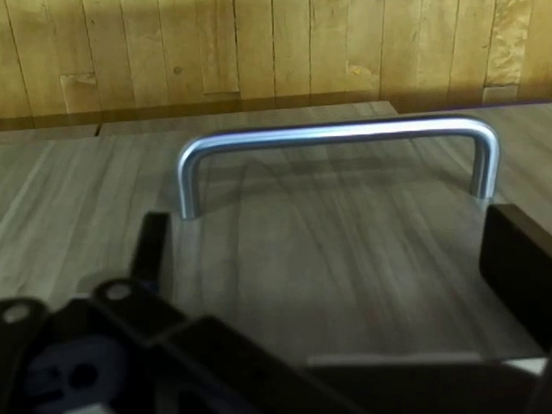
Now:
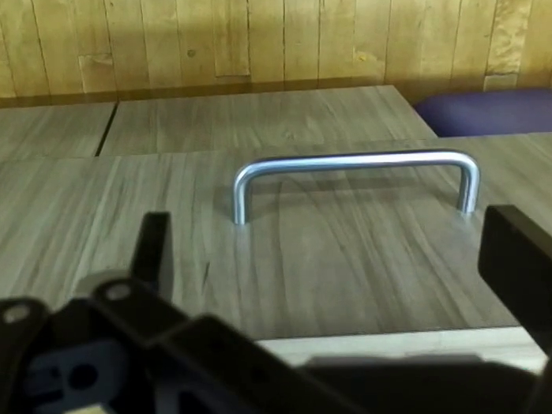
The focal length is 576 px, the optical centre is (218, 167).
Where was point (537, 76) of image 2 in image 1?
[538, 87]
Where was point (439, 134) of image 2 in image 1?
hidden
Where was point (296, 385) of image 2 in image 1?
on the gripper
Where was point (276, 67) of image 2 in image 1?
[266, 83]
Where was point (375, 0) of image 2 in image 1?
[368, 12]
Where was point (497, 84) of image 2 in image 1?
[497, 96]
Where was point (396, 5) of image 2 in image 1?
[390, 17]
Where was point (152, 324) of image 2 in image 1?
on the gripper
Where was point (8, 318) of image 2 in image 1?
on the gripper
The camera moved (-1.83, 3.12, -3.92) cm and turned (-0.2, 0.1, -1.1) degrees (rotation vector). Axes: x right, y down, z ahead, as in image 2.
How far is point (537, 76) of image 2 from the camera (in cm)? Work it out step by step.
Match in image 1: (538, 87)
Lens distortion: small
Corrected for the turn = (538, 87) rotated by (0.2, -0.1, 1.1) degrees = (538, 91)
Parallax in y = 91 - 76 = 15 px
Pixels from centre = 91 - 167 = -76 px
Depth = (focal length × move down - pixels from centre × move ahead) / parallax = (576 × 3.12 - (-76) × (-3.92)) / 15 = (1797.12 - 297.92) / 15 = 1499.2 / 15 = 99.9 cm
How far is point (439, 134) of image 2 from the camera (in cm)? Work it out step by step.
Match in image 1: hidden, so can't triangulate
Depth by eye ≈ 86.0 cm
